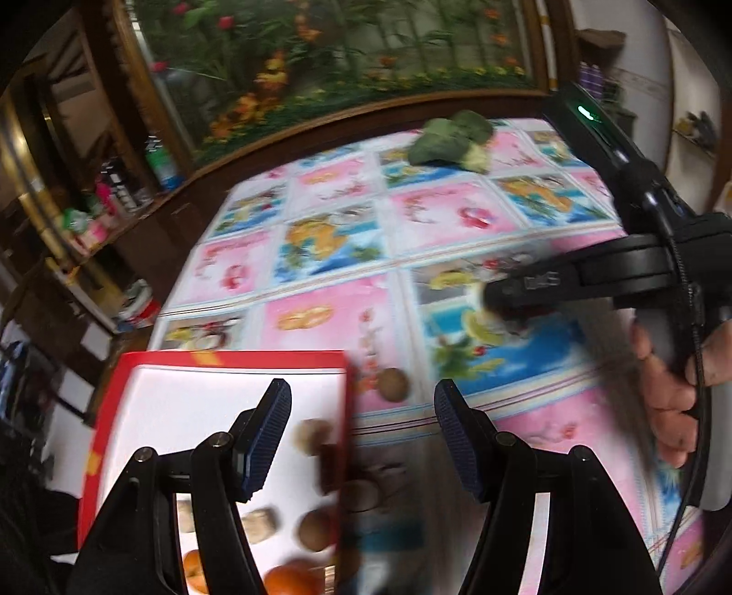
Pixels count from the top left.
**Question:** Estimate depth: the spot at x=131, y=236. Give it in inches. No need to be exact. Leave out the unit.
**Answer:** 42

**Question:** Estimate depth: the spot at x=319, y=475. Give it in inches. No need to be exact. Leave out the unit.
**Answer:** 6

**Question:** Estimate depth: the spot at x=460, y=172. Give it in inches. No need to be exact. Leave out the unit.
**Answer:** 14

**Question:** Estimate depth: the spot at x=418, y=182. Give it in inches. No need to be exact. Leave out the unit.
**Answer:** 14

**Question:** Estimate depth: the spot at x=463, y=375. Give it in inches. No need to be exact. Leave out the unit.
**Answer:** 7

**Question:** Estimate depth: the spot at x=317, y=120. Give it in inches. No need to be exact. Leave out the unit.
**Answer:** 39

